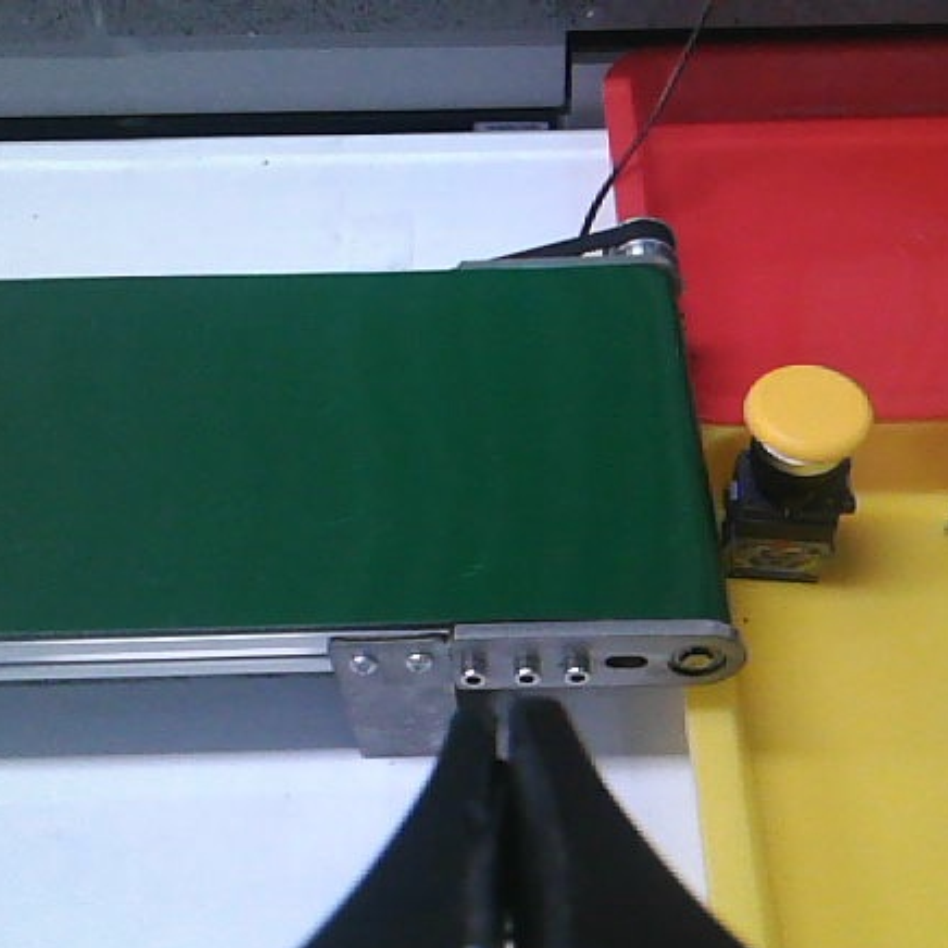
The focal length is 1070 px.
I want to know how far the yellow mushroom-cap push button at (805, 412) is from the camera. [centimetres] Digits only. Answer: 32.6
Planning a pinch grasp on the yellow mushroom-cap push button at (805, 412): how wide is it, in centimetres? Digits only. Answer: 3.7
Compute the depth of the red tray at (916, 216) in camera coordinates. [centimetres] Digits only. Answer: 50.6
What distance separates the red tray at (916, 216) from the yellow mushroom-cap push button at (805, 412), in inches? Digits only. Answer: 9.2
